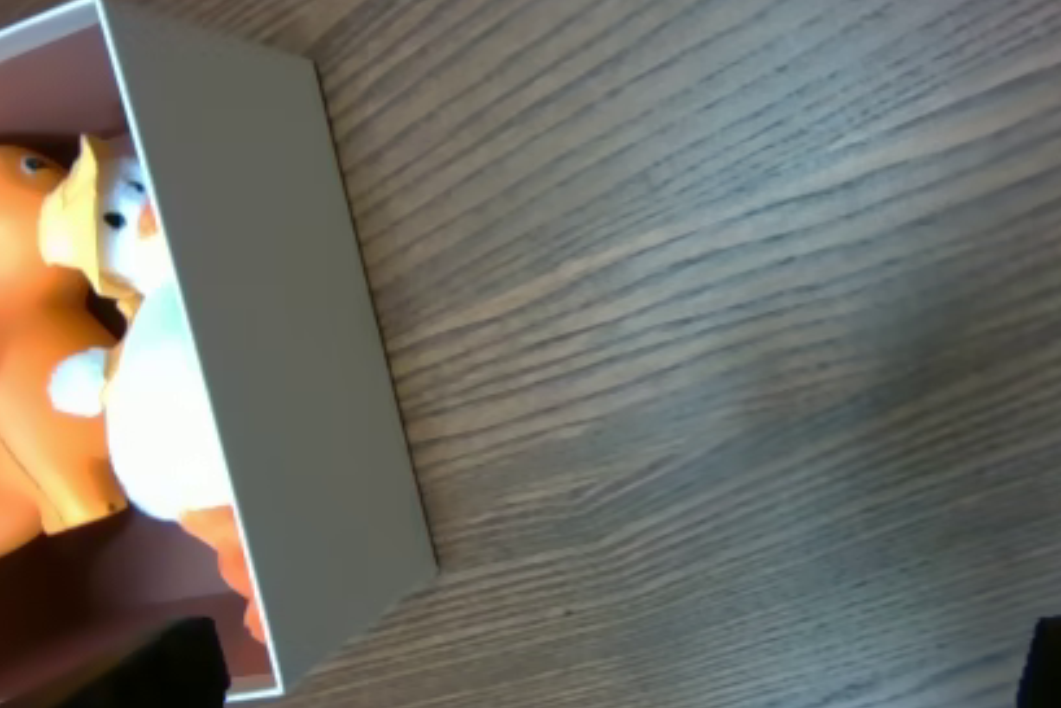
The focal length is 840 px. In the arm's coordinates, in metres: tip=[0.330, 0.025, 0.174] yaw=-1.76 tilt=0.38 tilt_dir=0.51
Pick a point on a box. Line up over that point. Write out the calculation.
Box: at (284, 335)
Spot straight below the gripper: (756, 388)
Offset right in the image ≈ -0.138 m
Offset up in the image ≈ 0.017 m
Image right, in the arm's axes = (cos(yaw), sin(yaw)) = (cos(-1.76), sin(-1.76)) = (-0.188, -0.982)
Image up, in the arm's axes = (-sin(yaw), cos(yaw)) = (0.982, -0.188)
Move = offset right × image right + offset up × image up = -0.138 × (-0.188, -0.982) + 0.017 × (0.982, -0.188) = (0.043, 0.132) m
Goal = tip + move = (0.330, 0.025) + (0.043, 0.132) = (0.373, 0.157) m
Length of the move = √(0.043² + 0.132²) = 0.139 m
Lined up before moving (within 0.02 m)? 0.139 ≥ 0.02, so no
